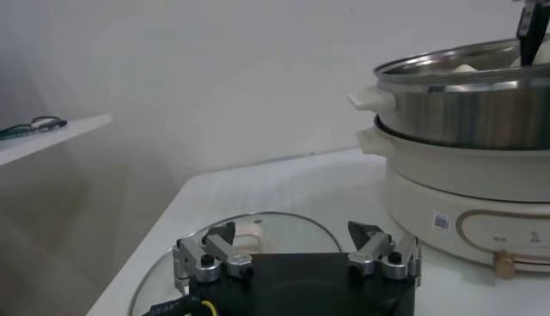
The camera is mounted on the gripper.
What's the camera depth reading for the surface at [38, 89] in cm? Tell me briefly. Answer: Approximately 69.4 cm.
how far the surface at [38, 89] from the surface at [129, 191]
Measure in cm. Tell me briefly. Answer: Estimated: 33.3 cm.
which one is more distant the surface at [421, 56] or the surface at [194, 175]
Tell me briefly. Answer: The surface at [194, 175] is farther.
Estimate depth: the surface at [424, 15]. Measure in cm. Tell me briefly. Answer: Roughly 62.4 cm from the viewpoint.
